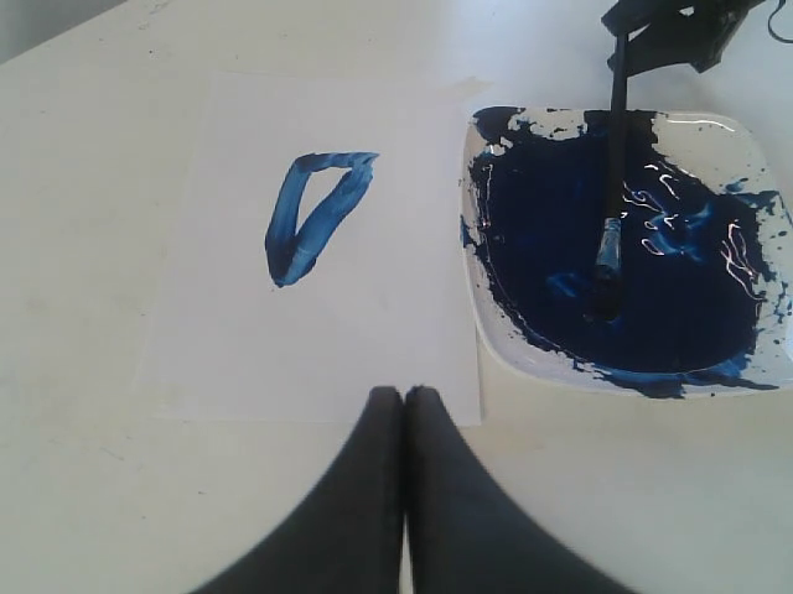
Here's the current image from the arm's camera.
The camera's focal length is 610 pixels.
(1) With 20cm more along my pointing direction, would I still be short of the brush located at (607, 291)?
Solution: Yes.
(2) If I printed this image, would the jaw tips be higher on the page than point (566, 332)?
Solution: No.
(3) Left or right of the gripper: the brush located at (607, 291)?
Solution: Right, as far as I can tell.
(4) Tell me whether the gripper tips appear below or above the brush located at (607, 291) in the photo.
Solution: The gripper tips appear below the brush located at (607, 291) in the photo.
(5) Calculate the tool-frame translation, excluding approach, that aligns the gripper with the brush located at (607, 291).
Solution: Shift 14.0cm right and 8.4cm down.
